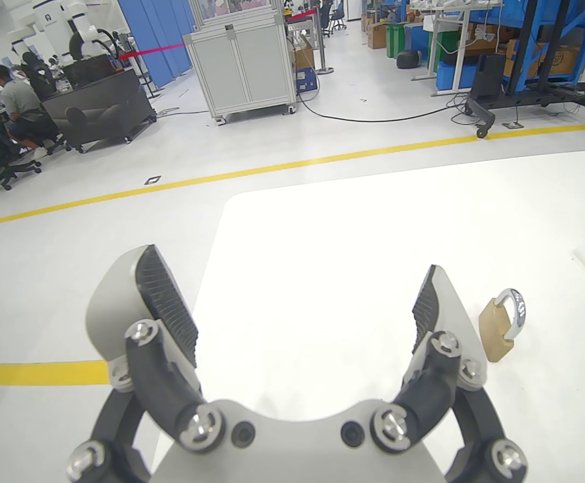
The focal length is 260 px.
range to pixel (x=500, y=58) ... 5.6 feet.
range to pixel (x=528, y=265) ... 0.9 feet.
pixel (x=88, y=168) camera range ... 9.1 feet.
pixel (x=104, y=113) observed depth ... 9.3 feet.
pixel (x=277, y=4) z-depth ... 7.5 feet.
pixel (x=354, y=218) observed depth ... 1.2 feet.
